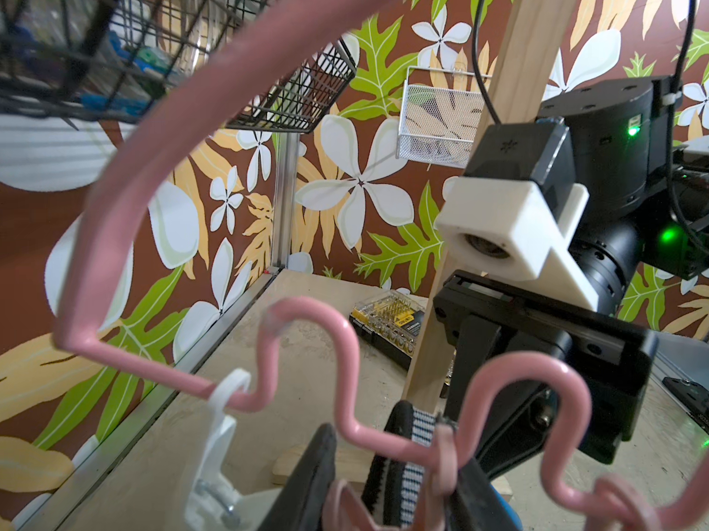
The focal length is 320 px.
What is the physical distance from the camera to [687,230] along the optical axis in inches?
6.65

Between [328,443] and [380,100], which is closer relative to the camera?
[328,443]

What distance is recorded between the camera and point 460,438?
0.258ft

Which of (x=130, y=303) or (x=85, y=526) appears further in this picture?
(x=130, y=303)

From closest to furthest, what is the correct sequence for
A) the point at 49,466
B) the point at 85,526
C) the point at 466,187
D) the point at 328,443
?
the point at 328,443, the point at 466,187, the point at 85,526, the point at 49,466

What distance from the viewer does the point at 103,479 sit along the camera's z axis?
0.944ft

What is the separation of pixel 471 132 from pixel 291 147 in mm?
359

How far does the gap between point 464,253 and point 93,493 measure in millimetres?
337

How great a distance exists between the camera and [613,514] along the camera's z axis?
62 millimetres

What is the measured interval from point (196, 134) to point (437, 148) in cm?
58.6

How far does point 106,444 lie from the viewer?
0.324m

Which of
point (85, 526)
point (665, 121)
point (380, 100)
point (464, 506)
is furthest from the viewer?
point (380, 100)

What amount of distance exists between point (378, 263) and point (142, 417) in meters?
0.491

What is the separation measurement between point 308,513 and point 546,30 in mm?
202

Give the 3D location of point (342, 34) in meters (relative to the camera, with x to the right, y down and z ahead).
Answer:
(-0.002, -0.049, 0.071)

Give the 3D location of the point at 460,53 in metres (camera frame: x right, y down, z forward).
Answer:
(0.197, -0.367, 0.558)

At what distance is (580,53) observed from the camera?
52.4 centimetres

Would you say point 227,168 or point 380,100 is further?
point 380,100

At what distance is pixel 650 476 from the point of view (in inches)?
13.32

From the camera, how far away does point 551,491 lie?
6.5 centimetres

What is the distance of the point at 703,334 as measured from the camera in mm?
666

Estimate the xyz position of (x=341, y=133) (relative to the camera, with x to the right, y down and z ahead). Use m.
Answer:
(-0.022, -0.251, 0.643)

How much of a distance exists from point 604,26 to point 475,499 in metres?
0.749
